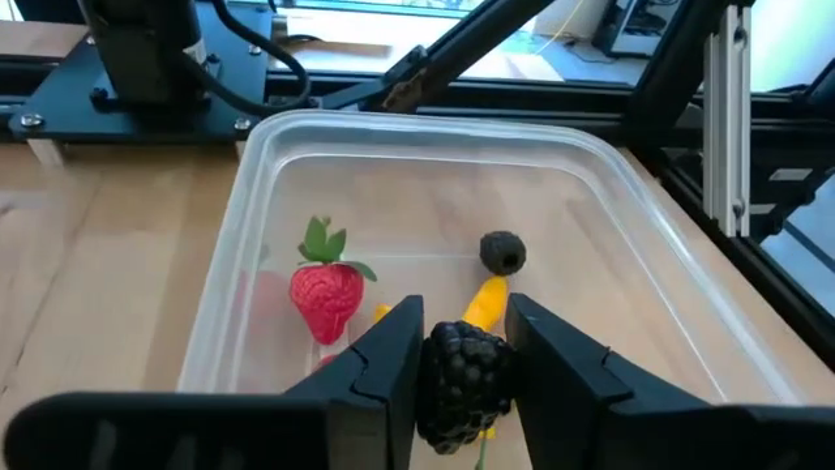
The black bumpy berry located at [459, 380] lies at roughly 0.09 metres from the camera.
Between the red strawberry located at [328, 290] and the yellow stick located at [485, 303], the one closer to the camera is the red strawberry.
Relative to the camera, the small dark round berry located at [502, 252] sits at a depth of 0.21 metres.
